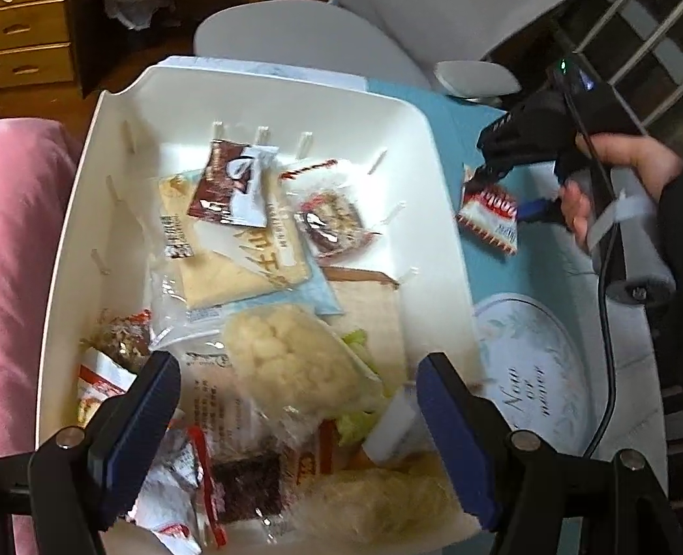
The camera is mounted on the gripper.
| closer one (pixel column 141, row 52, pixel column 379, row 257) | pixel column 379, row 257 |
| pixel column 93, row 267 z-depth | 8.9 inches |
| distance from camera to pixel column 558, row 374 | 14.8 inches |
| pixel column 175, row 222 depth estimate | 10.1 inches |
